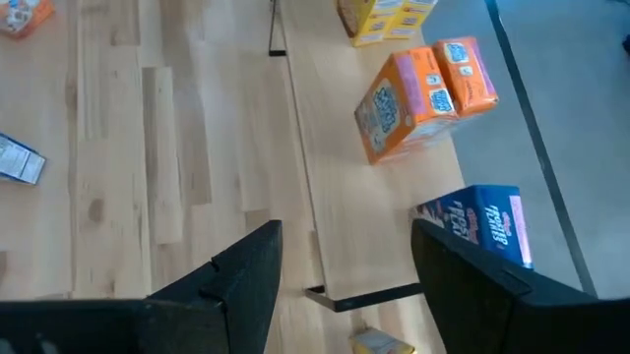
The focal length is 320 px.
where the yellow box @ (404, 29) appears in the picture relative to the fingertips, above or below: above
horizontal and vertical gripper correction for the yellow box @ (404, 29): right by 97 millimetres, up by 91 millimetres
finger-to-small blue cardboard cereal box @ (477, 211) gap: 193 millimetres
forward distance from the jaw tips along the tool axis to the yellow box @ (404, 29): 361 millimetres
